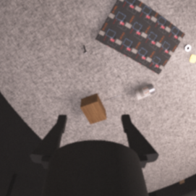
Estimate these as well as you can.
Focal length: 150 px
**Tell me how to nudge the arm so it's aiming right at the nut at (185, 48). Say it as you would aloud.**
Eleven inches right and one inch up

**How far do I need to slide sideways to line up with the battery at (145, 91)? Say it as you would aloud.**
Six inches right

**How much lateral travel brings the tool tip in line with the book at (140, 33)? Say it as you would aloud.**
Five inches right

**How much should the hand move up or down, in its own frame, to line up with the book at (140, 33)? Say it as you would aloud.**
Two inches up

**Sideways move to line up with the key at (194, 58), please. Say it as you would aloud.**
Thirteen inches right

**What's the along-axis gap between the gripper tips and the key at (194, 58)? Say it as you would aloud.**
Eleven inches

**How far in the gripper's pointing direction does the battery at (145, 91) lie beyond the fingertips? Say it as you would aloud.**
Ten inches

